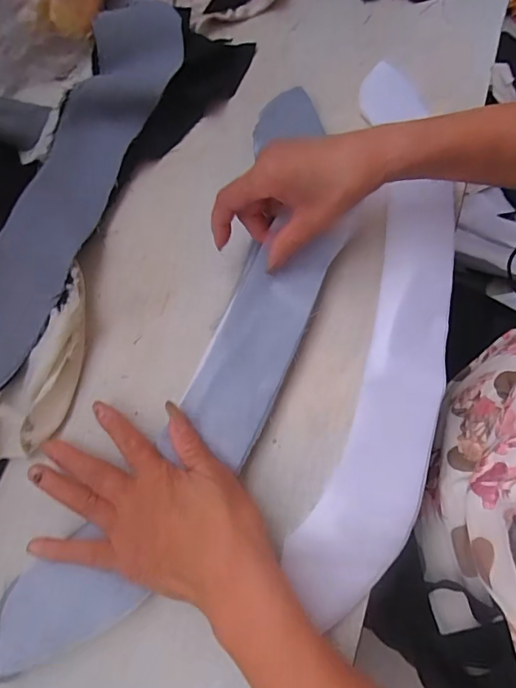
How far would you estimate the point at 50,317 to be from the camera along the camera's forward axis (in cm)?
34.0

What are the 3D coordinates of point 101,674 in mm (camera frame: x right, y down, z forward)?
(-96, 202, 301)

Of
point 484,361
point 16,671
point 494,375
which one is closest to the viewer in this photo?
point 16,671

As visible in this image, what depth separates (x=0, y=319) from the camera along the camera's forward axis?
341 mm

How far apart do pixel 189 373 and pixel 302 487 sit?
11.9 cm

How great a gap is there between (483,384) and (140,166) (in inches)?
14.00

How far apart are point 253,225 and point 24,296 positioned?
0.589 ft

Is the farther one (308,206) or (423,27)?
(423,27)

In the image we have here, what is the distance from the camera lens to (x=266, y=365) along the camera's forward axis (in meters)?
0.339

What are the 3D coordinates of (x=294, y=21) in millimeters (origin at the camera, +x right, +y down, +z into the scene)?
(37, -327, 437)

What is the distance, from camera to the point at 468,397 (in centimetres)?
39.9

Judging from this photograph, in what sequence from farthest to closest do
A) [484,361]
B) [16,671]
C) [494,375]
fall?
[484,361] > [494,375] > [16,671]

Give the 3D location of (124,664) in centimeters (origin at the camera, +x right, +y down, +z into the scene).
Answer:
(-8.3, 19.7, 30.2)

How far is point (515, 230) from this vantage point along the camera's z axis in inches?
29.29

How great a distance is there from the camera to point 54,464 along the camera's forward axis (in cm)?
33.0

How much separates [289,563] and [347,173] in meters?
0.262

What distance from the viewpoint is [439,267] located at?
369 millimetres

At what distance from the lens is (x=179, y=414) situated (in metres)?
0.323

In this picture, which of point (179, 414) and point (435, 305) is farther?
point (435, 305)

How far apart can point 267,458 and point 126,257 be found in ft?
0.657

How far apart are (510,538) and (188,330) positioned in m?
0.252

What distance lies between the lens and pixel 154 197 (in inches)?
15.71
